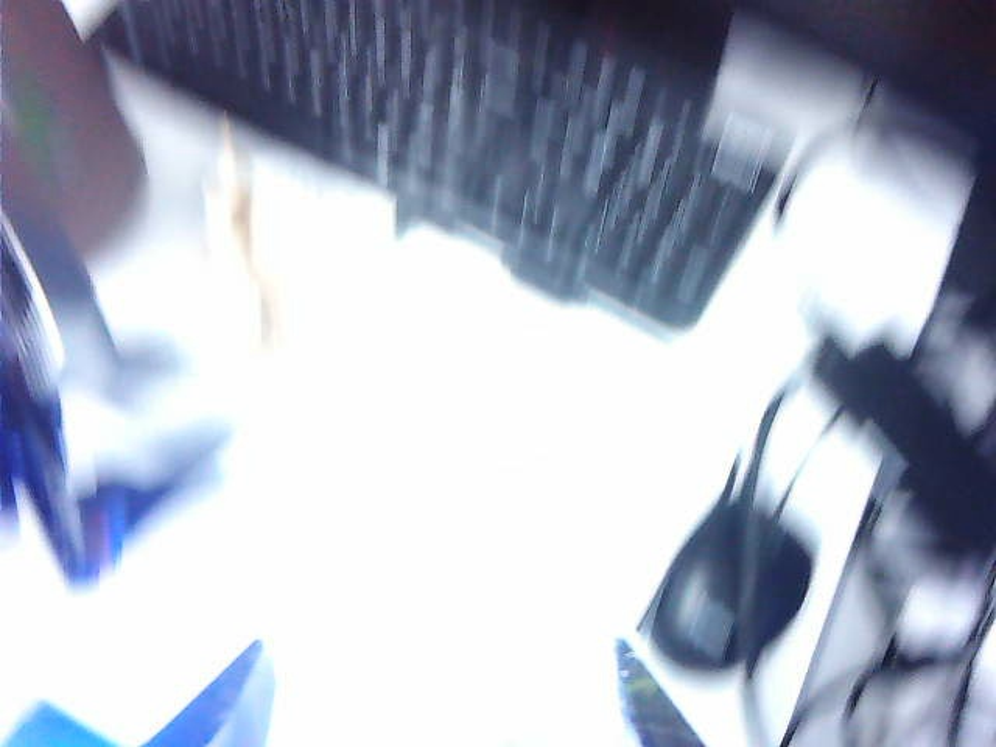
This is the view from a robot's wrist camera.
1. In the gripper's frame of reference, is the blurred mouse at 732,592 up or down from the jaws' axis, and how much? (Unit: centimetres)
Move the gripper 17.8 cm down.
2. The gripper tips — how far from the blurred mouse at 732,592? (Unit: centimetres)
Approximately 26.8 cm.
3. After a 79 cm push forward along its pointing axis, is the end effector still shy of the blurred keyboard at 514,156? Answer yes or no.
no
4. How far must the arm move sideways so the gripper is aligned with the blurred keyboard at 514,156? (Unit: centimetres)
About 0.6 cm to the right.
